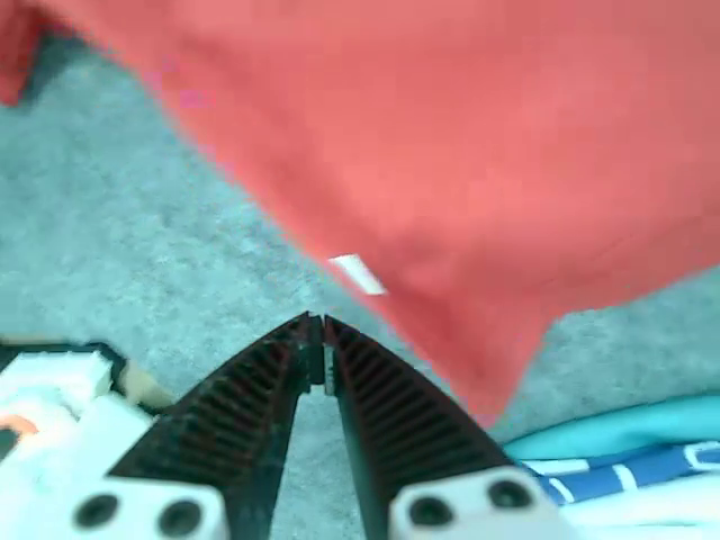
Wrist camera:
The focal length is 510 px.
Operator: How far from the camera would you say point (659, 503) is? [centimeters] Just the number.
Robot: 19.3
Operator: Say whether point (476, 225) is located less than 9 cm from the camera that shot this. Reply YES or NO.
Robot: NO.
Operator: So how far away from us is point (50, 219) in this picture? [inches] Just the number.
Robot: 8.1
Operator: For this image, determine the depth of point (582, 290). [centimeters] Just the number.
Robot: 18.3
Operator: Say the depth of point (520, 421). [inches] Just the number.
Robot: 8.9
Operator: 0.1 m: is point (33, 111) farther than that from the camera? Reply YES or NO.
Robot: YES.
